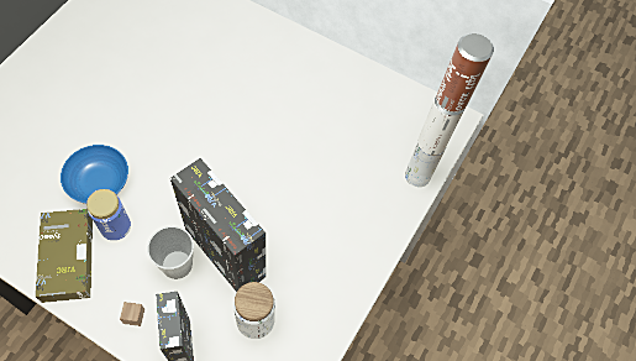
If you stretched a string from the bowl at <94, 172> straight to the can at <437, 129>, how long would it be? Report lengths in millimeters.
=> 684mm
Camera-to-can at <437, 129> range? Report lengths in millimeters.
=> 1061mm
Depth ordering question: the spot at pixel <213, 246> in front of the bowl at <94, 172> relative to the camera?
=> yes
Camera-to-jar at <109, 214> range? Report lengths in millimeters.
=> 1056mm
